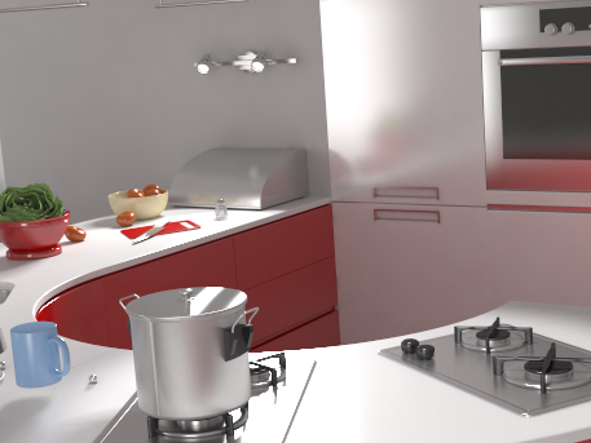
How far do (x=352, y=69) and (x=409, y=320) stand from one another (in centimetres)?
90

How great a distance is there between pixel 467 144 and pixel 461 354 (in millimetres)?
1778

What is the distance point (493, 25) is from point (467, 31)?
0.09 meters

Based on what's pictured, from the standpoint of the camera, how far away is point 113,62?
4.54 meters

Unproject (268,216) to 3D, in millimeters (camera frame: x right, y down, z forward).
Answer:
(-88, -17, 3772)

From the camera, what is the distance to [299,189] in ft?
13.4

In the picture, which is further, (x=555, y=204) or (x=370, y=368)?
(x=555, y=204)

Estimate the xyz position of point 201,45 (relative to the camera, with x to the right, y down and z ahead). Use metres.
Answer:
(-0.35, -0.65, 4.29)

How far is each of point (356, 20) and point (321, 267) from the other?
34.3 inches

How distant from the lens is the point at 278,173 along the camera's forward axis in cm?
397

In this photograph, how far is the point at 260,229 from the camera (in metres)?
3.73

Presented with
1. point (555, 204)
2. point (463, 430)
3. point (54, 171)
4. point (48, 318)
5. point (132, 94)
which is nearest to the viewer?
point (463, 430)

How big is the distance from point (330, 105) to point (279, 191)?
1.17 feet

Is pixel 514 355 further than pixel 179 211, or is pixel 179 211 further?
pixel 179 211

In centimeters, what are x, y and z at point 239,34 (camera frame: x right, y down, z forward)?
(-20, -68, 419)

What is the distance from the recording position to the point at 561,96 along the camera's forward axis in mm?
3567

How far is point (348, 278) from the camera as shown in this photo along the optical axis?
412 centimetres

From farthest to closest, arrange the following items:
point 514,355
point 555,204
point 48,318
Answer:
point 555,204 > point 48,318 > point 514,355

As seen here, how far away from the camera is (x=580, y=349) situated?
6.77 ft

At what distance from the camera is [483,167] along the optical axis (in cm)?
375

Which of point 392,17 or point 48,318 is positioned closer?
point 48,318

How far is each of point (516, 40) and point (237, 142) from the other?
1.17 metres

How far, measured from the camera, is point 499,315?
7.71 ft
